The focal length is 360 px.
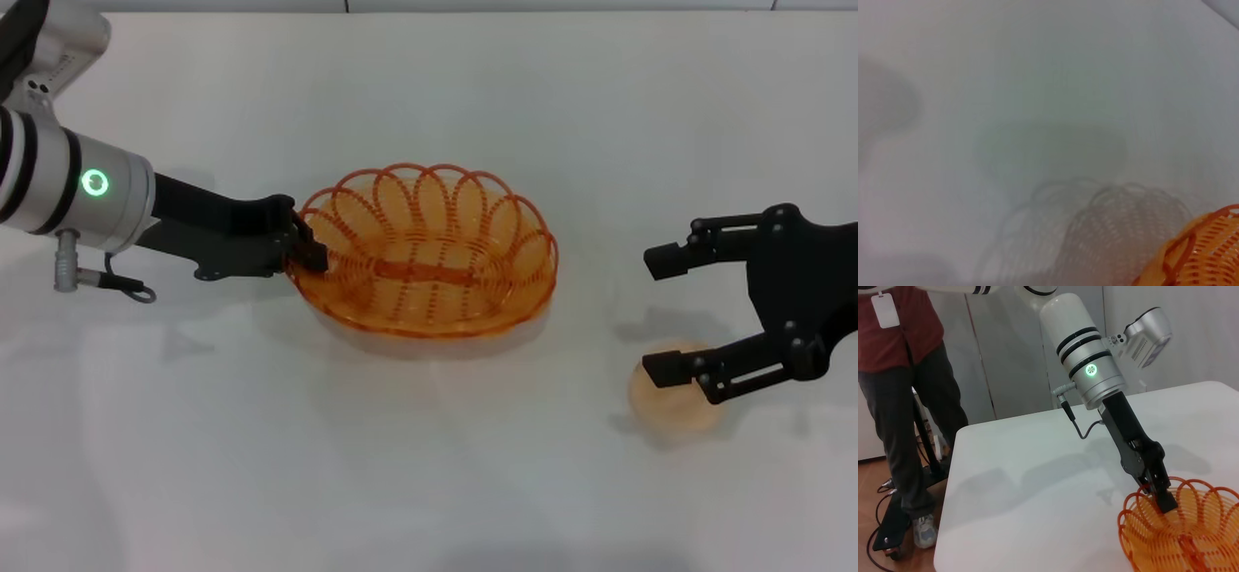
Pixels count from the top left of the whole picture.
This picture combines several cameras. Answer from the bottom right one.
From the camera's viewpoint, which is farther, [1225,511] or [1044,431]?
[1044,431]

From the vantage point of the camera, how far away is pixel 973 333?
2.037 m

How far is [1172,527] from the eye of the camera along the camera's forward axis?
0.417 meters

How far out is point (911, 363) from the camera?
140.0 cm

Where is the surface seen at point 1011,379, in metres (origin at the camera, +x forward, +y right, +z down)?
(2.184, -0.246, -0.306)

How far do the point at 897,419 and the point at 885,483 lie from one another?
3.023ft

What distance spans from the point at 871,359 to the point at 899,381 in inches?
4.96

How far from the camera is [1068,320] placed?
43.7 cm

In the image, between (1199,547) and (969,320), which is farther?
(969,320)

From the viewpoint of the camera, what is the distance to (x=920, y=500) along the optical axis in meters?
1.601

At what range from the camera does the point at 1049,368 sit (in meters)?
2.150

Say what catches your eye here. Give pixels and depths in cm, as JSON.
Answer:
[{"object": "person", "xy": [905, 376], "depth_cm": 137.0}, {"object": "basket", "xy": [1182, 536], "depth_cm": 40.8}]

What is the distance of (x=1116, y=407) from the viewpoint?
42.2 centimetres

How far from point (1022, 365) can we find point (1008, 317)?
0.284 m

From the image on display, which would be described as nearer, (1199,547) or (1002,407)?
(1199,547)

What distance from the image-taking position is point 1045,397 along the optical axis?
2249 mm

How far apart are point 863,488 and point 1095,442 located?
2003mm

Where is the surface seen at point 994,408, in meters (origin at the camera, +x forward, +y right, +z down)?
(2.272, -0.369, -0.134)
